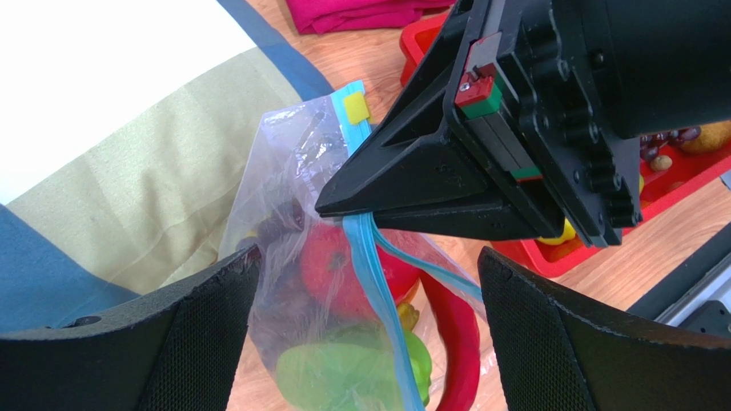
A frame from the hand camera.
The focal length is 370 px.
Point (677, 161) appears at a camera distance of 48.2 centimeters.
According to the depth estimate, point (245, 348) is 34.1 centimeters from the camera.
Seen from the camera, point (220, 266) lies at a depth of 11.7 centimeters.
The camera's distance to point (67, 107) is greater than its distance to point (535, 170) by 14.3 centimeters.
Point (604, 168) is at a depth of 9.5 centimeters.
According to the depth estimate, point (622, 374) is 6.5 centimeters from the camera.
